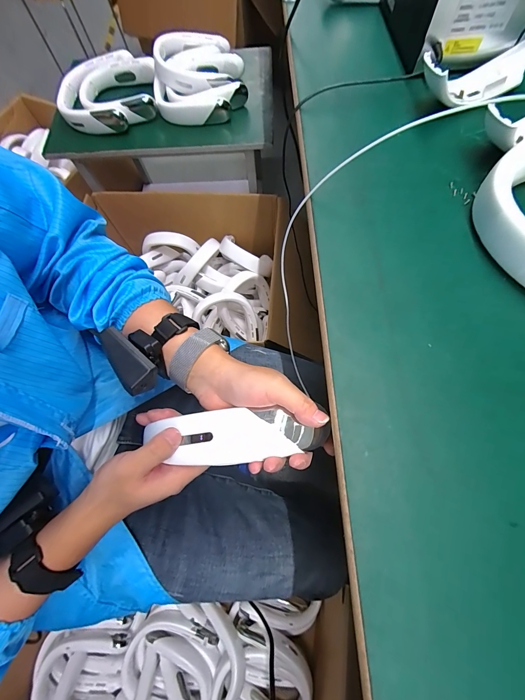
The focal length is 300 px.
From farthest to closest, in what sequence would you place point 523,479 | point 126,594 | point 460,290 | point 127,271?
point 126,594, point 127,271, point 460,290, point 523,479

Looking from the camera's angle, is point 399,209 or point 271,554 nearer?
point 399,209

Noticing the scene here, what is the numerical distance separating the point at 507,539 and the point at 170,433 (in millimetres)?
278

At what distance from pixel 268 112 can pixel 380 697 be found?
106.4cm

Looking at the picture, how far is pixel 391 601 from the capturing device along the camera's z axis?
210mm

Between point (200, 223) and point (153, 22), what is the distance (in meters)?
1.265

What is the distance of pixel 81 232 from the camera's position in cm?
32.0

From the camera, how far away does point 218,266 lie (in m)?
1.077

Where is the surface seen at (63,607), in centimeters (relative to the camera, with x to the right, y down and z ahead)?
(-22.8, 29.4, 34.1)

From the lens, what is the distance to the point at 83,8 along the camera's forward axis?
55.34 inches

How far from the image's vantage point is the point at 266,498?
467 mm

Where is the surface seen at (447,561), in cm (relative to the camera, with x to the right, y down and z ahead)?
(13.4, 15.4, 21.5)

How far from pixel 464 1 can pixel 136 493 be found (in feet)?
2.033

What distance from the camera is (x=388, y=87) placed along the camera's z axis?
0.378 m

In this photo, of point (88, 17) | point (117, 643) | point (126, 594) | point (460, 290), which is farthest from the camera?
point (88, 17)

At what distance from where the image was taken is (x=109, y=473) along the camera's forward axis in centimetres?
26.4

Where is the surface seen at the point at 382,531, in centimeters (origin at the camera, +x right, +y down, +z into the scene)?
(9.1, 13.8, 22.5)

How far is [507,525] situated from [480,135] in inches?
16.64

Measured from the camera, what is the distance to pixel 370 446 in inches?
9.61

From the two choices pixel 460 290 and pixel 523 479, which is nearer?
pixel 523 479

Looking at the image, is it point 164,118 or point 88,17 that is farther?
point 88,17

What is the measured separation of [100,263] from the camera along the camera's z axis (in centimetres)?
31.6

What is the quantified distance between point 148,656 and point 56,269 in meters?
1.017
